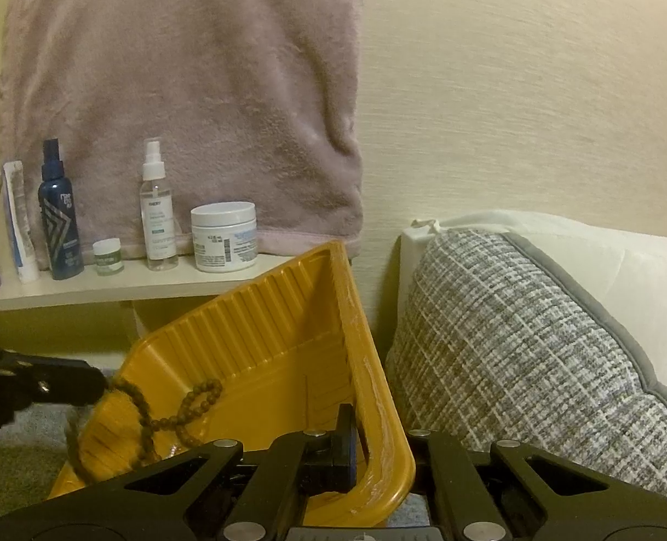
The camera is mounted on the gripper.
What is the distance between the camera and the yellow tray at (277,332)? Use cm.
around 33.8 centimetres
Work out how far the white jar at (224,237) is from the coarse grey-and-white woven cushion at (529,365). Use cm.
around 27.1 centimetres
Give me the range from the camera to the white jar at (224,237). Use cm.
around 35.9 centimetres
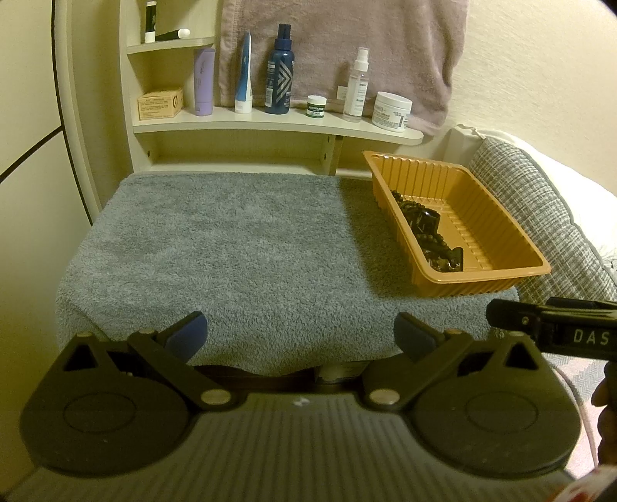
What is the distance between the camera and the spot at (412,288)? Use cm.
around 30.9 centimetres
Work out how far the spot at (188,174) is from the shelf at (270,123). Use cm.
around 15.6 centimetres
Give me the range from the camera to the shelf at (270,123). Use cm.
around 39.8 centimetres
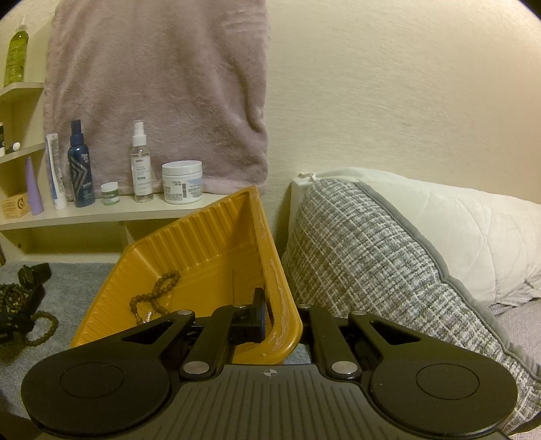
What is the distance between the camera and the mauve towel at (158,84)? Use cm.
around 32.3 centimetres
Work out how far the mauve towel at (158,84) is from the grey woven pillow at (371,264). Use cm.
around 39.2 centimetres
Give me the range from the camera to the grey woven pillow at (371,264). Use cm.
around 21.6 centimetres
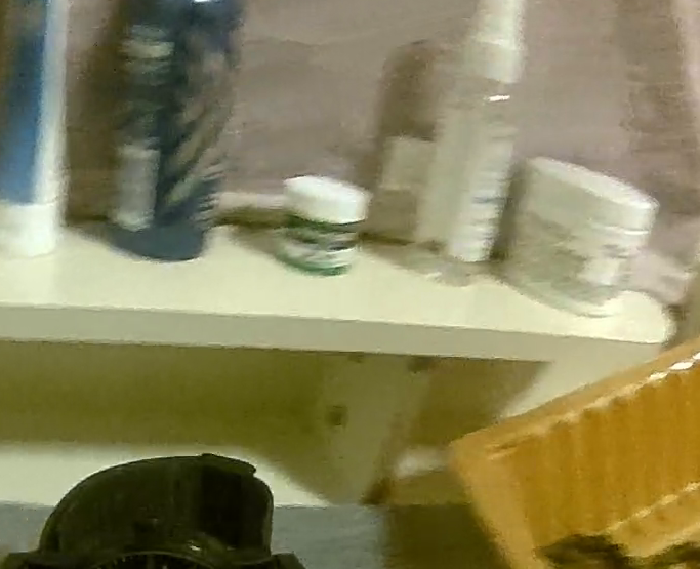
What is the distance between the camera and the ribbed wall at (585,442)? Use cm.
around 31.5 centimetres
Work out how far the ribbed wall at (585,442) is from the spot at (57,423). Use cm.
around 23.9 centimetres
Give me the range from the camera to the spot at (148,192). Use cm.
around 27.4 centimetres
